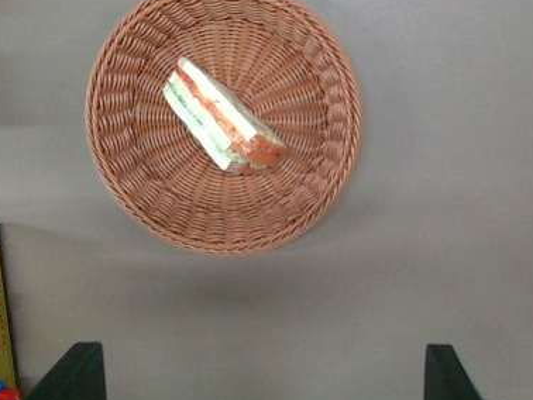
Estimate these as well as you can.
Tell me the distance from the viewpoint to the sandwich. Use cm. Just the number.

52.6

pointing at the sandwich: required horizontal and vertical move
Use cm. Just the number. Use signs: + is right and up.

-7.0, 4.7

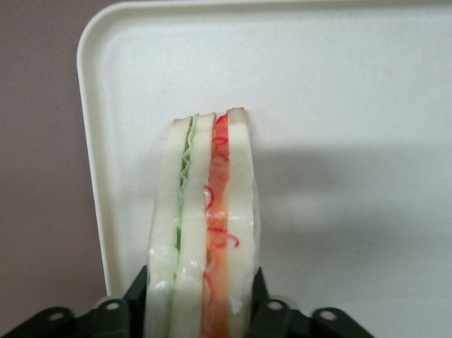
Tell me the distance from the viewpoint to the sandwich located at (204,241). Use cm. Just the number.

13.3

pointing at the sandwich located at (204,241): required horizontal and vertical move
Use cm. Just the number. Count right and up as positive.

0.2, 3.1

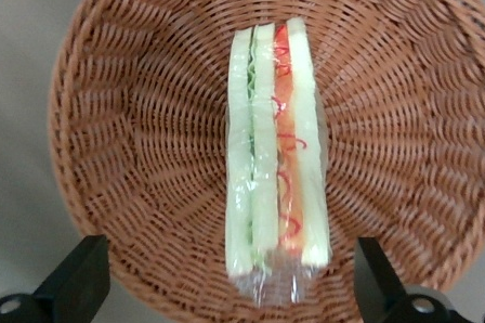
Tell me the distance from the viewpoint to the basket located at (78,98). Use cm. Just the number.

27.3

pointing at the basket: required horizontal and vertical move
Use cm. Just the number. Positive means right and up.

-10.9, 4.0

